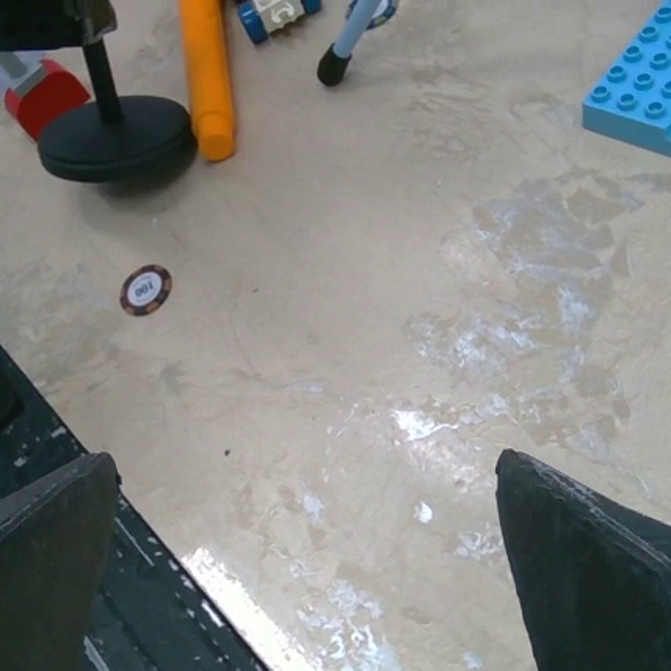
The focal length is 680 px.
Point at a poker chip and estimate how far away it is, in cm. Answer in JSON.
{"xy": [145, 293], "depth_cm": 46.6}
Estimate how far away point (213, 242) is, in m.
0.466
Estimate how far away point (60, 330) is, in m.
0.484
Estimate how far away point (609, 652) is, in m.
0.093
